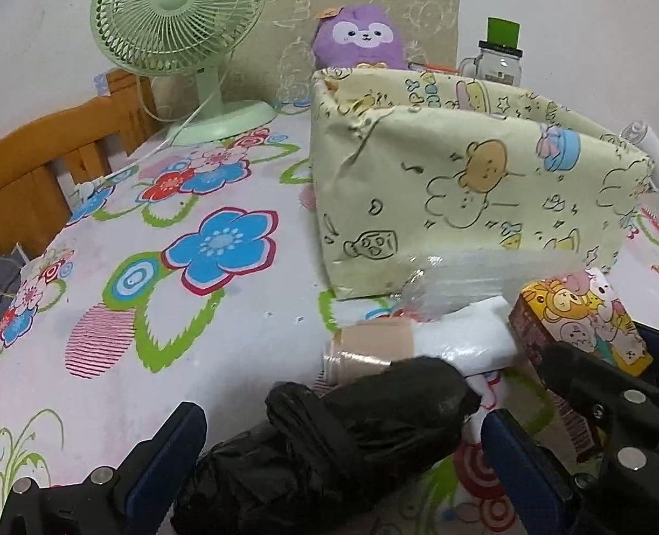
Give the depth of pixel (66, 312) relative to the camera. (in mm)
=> 179 mm.
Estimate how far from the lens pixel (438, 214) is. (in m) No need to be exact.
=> 0.13 m.
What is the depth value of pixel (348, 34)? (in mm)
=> 406 mm.
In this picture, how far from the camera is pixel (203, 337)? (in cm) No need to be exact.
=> 16 cm.
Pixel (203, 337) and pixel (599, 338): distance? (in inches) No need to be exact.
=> 7 in.
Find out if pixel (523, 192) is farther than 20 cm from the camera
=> No.
